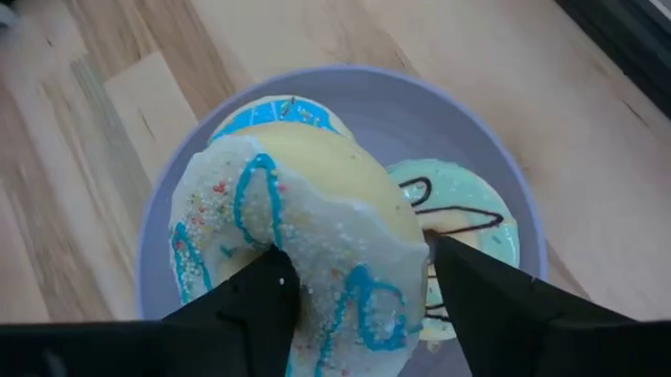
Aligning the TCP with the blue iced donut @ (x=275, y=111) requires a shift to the left.
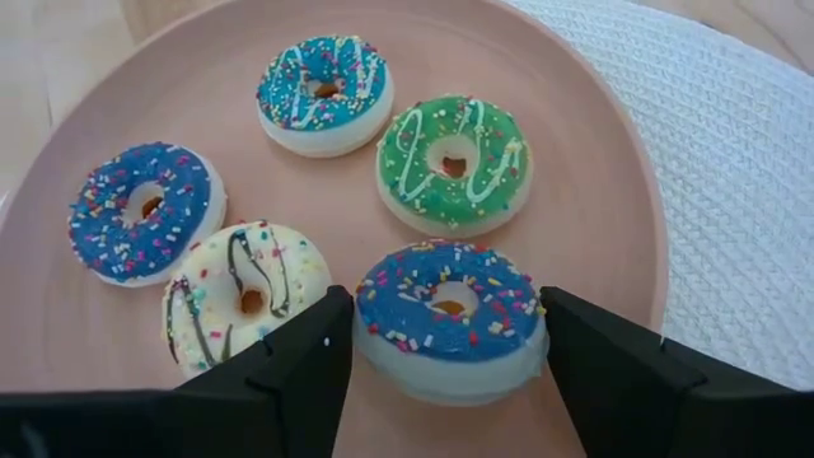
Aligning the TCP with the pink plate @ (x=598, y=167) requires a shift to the right.
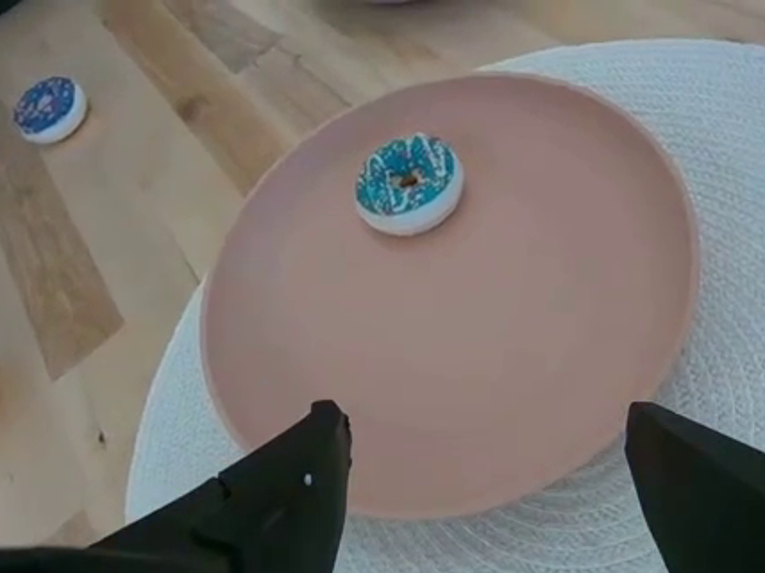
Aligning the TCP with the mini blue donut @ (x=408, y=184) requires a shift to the left.
